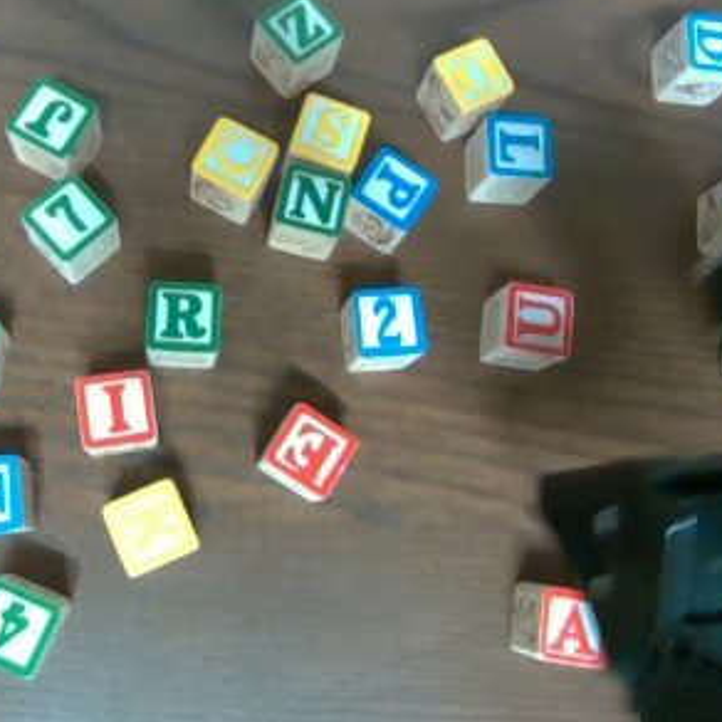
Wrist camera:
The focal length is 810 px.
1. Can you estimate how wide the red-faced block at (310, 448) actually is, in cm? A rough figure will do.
3
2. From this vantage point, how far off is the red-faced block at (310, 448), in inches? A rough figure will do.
13
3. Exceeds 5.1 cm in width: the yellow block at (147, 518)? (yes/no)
no
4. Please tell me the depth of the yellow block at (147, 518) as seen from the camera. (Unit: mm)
317
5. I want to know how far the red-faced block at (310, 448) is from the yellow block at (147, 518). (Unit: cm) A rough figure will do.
7
